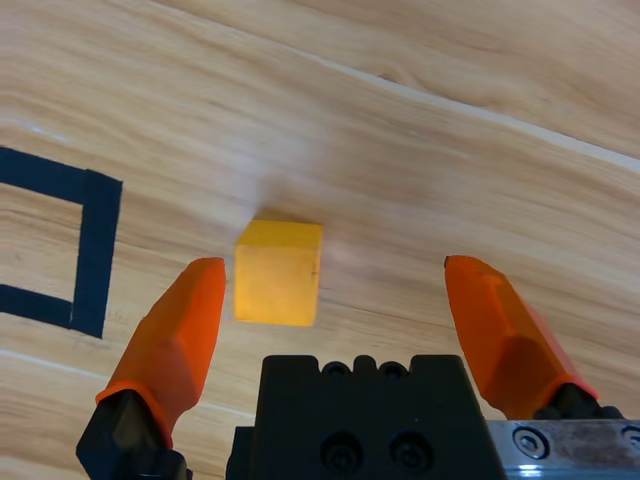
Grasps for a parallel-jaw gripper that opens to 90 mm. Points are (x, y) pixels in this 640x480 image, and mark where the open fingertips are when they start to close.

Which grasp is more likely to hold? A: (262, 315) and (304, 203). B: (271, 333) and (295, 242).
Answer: A

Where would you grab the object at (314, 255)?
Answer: [[226, 260], [341, 265]]

